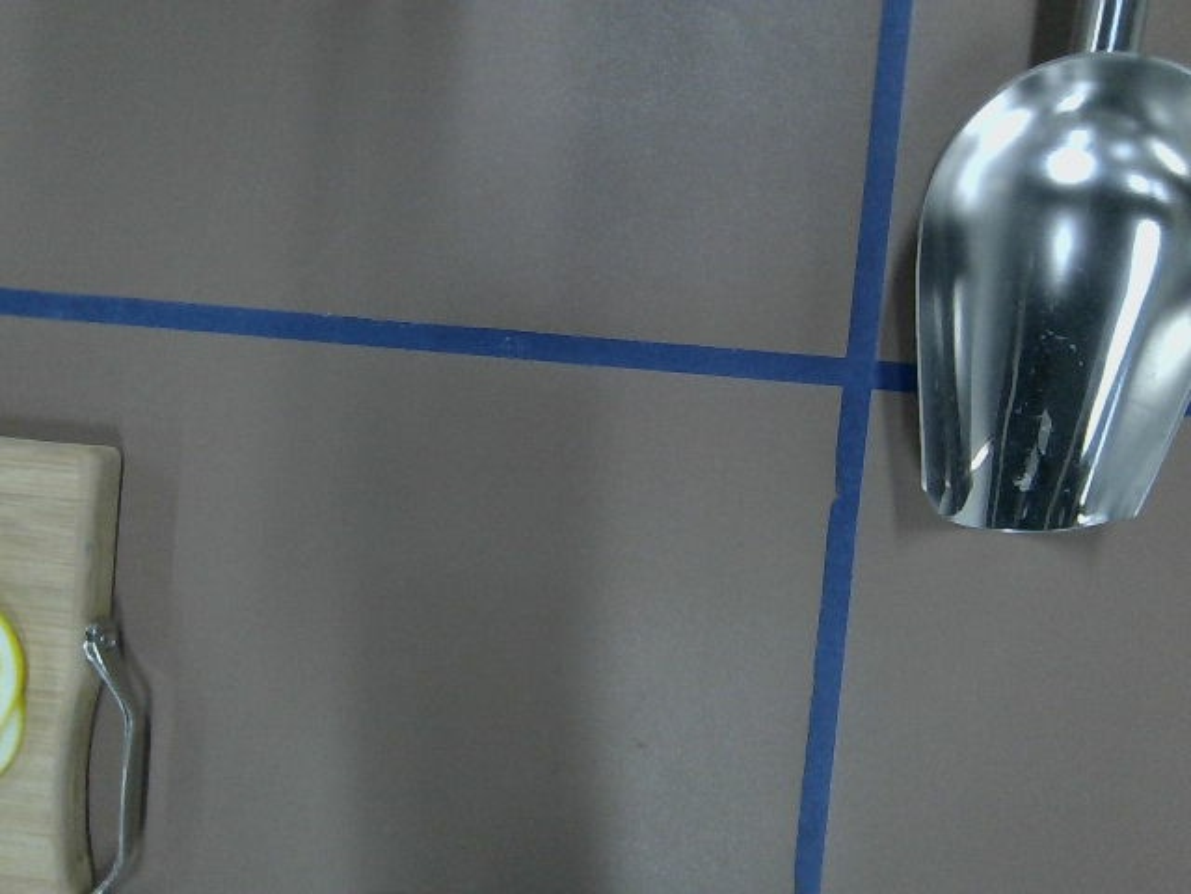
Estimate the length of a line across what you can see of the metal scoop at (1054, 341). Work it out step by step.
Actual size ≈ 14.5 cm
Edge pixels: (1054, 62), (1054, 528)
Size in the image = 528 - 62 = 466 px
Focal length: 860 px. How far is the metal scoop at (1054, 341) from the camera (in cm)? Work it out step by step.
Distance = focal length × actual size / size in the image = 860 × 14.5 / 466 = 26.8 cm
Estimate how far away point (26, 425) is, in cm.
31.6
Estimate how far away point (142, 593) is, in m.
0.315
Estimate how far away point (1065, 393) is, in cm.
27.9
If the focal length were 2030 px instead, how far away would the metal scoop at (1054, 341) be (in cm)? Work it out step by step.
Distance = focal length × actual size / size in the image = 2030 × 14.5 / 466 = 63.2 cm
